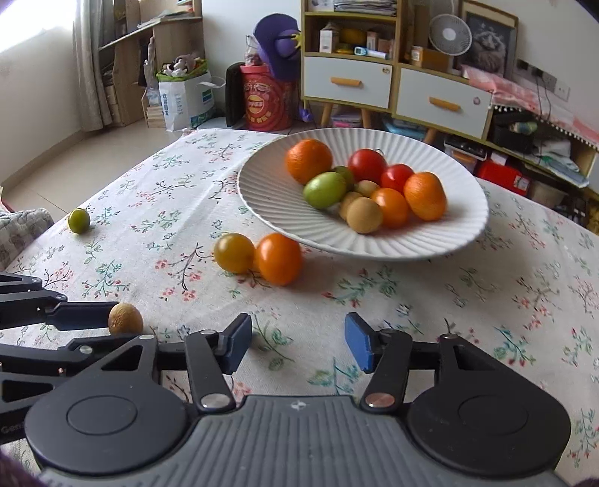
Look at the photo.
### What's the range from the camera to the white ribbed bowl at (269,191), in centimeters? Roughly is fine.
22 cm.

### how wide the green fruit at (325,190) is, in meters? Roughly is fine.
0.03 m.

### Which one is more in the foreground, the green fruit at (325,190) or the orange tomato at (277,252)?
The orange tomato.

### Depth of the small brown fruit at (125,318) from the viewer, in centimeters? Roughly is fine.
14 cm.

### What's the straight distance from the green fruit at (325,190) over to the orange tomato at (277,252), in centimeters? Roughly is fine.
7 cm.

